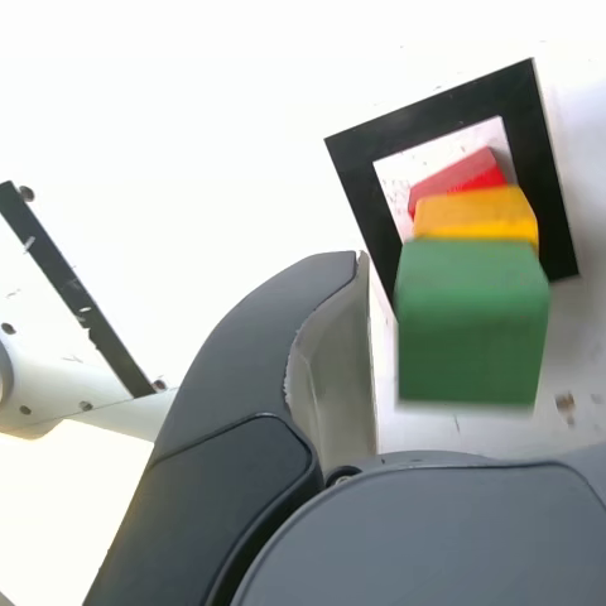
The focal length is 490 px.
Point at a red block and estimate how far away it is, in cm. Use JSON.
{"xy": [476, 171], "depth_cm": 20.4}
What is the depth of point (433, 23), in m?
0.205
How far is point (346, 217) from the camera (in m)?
0.250
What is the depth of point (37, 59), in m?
0.235
